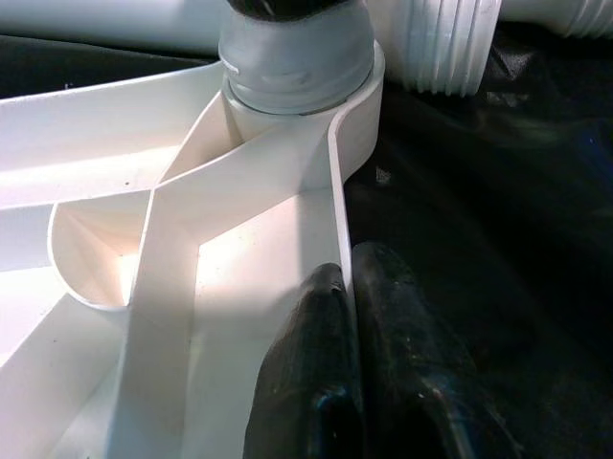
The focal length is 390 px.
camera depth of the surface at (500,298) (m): 0.113
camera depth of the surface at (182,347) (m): 0.123
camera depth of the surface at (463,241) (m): 0.125
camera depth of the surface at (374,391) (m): 0.060
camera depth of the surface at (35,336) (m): 0.117
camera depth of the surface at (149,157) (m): 0.178
